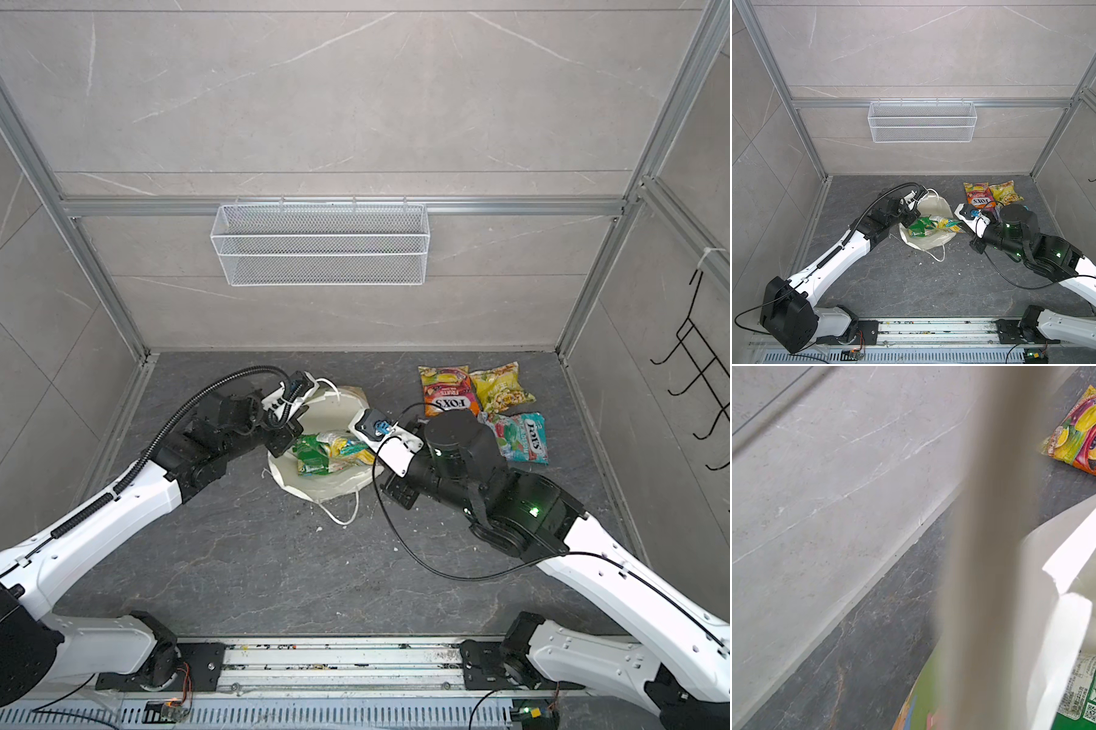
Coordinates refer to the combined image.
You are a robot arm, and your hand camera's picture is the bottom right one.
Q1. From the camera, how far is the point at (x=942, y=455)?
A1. ~539 mm.

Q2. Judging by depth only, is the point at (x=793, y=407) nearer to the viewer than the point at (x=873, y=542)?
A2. Yes.

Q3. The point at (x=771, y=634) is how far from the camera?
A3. ~525 mm.

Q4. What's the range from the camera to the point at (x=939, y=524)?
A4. ~540 mm.

